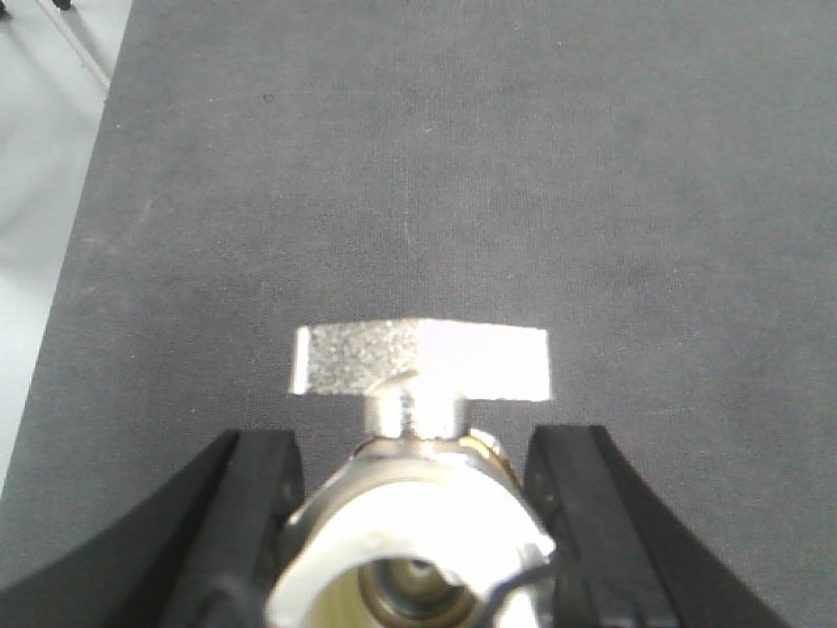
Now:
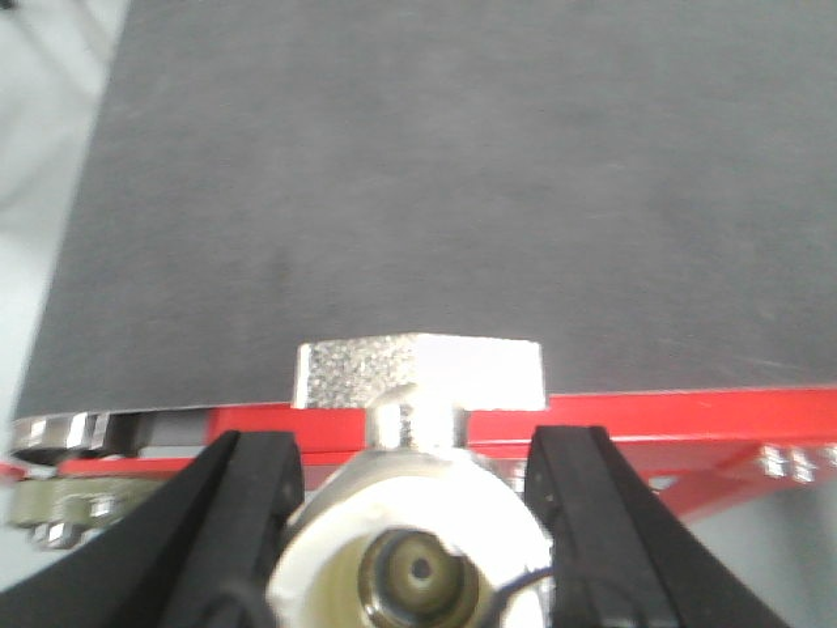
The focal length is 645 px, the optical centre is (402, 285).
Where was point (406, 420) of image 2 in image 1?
moved
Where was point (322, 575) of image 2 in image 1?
moved
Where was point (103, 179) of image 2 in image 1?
[80, 303]
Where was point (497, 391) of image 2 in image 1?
moved
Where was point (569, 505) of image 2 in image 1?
on the gripper
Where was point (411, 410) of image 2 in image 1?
moved
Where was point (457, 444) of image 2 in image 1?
on the gripper
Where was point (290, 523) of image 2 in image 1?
on the gripper
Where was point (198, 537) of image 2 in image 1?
on the gripper
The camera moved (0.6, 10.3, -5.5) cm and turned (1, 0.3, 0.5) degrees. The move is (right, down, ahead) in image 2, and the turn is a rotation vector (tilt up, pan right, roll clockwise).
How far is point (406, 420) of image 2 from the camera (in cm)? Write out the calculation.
Match in image 1: it moved, so can't triangulate
Depth by eye ≈ 11.4 cm
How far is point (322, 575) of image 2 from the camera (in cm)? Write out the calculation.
Match in image 1: it moved, so can't triangulate
Depth by eye ≈ 9.7 cm
